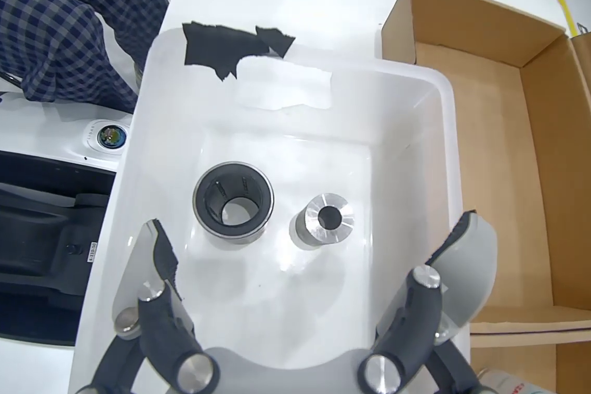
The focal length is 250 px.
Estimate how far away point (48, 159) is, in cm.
41.3
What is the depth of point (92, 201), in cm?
50.2
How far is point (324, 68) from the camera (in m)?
0.164
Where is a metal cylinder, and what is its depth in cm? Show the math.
Location: (325, 220)
Opposite edges: (320, 194), (328, 243)
Size in the image = √((328 - 320)² + (243 - 194)²) = 50 px
Real size ≈ 3.7 cm
Distance from the camera = focal length · real size / size in the image = 250 · 3.7 / 50 = 18.5 cm
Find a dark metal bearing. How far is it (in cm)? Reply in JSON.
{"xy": [228, 182], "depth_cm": 17.8}
